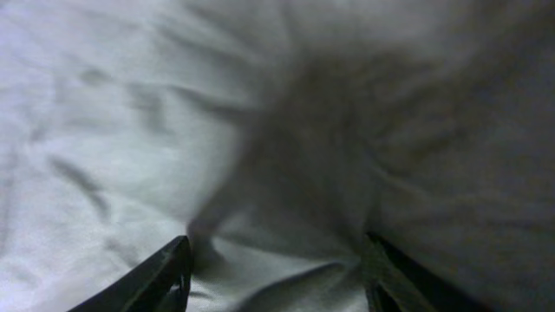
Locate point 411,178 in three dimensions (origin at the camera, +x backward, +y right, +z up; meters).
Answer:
(-0.089, 0.043, -0.007)

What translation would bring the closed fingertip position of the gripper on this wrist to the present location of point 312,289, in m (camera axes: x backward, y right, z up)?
(-0.004, 0.013, -0.013)

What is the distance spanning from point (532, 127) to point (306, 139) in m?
0.064

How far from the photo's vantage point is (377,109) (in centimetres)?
9.0

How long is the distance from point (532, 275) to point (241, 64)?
111 millimetres

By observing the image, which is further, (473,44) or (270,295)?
(270,295)

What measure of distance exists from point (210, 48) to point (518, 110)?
9.7cm

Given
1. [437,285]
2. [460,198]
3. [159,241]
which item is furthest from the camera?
[159,241]

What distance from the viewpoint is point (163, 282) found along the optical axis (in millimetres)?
72

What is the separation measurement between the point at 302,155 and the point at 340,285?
0.047 metres

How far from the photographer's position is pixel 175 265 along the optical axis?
7.9cm

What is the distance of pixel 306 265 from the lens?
9.7 centimetres

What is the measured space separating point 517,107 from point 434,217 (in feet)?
0.126

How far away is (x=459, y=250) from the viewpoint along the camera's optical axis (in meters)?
0.087

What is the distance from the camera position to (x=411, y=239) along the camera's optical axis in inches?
3.57

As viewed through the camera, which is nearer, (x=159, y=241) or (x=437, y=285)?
(x=437, y=285)

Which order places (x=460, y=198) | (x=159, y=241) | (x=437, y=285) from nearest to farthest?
(x=437, y=285)
(x=460, y=198)
(x=159, y=241)

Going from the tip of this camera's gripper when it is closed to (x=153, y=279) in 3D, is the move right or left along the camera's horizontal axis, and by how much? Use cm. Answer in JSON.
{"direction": "left", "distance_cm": 2.9}

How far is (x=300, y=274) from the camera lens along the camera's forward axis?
0.322ft

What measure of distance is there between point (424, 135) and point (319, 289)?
2.46 inches

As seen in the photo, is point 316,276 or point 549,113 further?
point 316,276

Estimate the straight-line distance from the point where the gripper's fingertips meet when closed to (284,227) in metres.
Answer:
0.011

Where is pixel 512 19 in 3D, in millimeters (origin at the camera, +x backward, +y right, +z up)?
(-76, 65, 37)

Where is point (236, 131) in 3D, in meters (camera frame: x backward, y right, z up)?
(-0.100, -0.014, 0.008)

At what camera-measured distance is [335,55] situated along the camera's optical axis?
0.305 feet

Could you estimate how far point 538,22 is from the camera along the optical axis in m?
0.074
